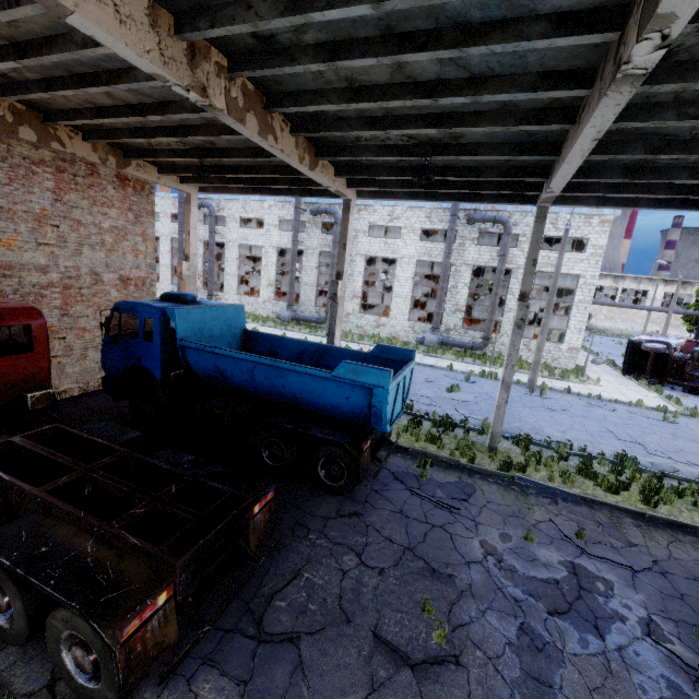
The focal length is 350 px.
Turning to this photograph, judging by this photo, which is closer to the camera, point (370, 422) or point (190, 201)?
point (370, 422)

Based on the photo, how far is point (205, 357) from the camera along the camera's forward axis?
9.02 metres

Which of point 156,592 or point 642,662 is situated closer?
point 156,592

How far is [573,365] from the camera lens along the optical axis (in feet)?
85.8

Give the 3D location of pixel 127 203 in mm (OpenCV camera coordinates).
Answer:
(-8014, -5257, 12602)

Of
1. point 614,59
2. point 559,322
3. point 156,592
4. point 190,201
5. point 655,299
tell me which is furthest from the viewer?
point 655,299

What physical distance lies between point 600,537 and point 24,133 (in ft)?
56.2

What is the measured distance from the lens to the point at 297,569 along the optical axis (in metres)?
6.11

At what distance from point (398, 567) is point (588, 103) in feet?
27.1

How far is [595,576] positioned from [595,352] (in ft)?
114

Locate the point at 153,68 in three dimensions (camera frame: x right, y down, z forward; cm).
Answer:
(-273, -392, 488)

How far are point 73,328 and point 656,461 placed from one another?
20361 mm

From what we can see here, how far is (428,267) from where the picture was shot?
45.5m

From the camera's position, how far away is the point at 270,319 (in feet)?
107

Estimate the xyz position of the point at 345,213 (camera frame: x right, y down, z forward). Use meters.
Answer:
(-0.13, -4.67, 11.99)

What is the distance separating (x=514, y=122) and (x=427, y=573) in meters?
8.34

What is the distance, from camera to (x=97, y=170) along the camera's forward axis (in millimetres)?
11508

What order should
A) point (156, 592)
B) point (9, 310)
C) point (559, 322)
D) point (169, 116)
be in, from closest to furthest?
1. point (156, 592)
2. point (9, 310)
3. point (169, 116)
4. point (559, 322)

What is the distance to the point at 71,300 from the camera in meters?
11.5

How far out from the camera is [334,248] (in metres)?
30.2

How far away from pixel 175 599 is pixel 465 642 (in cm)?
416

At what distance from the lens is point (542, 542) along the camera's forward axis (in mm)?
7473

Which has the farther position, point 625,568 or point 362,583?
point 625,568
